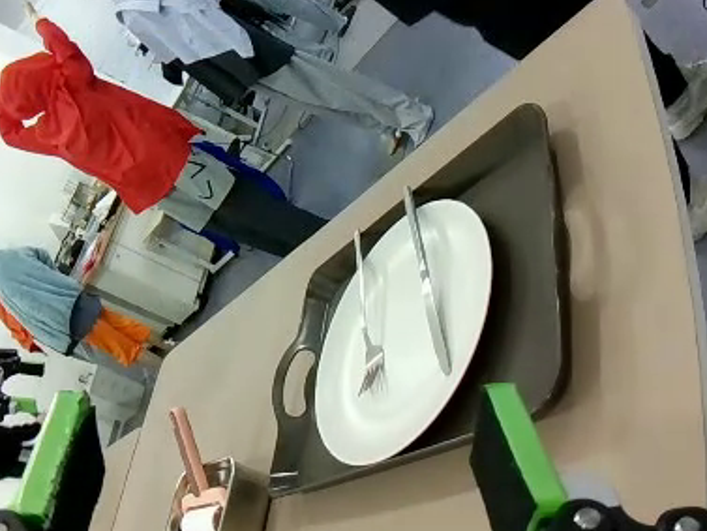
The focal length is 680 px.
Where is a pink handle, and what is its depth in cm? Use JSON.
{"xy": [194, 468], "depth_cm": 76.2}
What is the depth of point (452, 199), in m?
0.65
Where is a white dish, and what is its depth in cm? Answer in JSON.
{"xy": [368, 426], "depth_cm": 58.3}
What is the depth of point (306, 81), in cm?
265.4
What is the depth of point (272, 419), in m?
0.81
